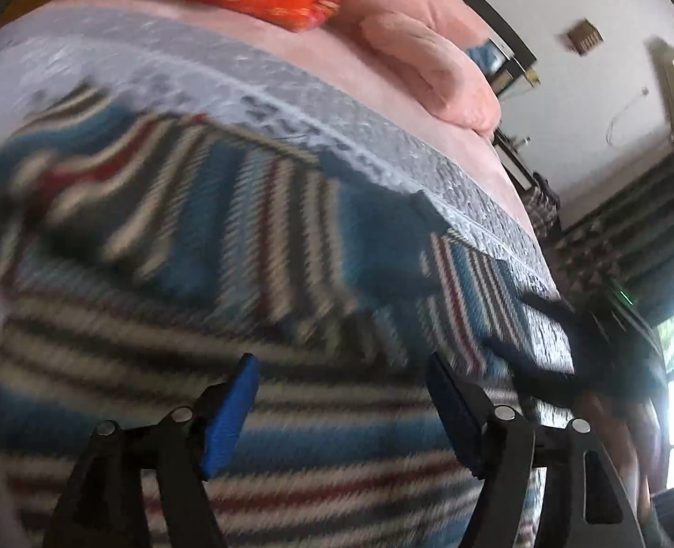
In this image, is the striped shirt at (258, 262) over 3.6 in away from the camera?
yes
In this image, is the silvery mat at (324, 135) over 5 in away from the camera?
yes
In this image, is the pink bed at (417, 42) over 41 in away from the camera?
no
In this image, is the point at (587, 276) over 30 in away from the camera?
yes
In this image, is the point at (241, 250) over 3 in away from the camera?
yes
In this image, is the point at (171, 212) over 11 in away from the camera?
no
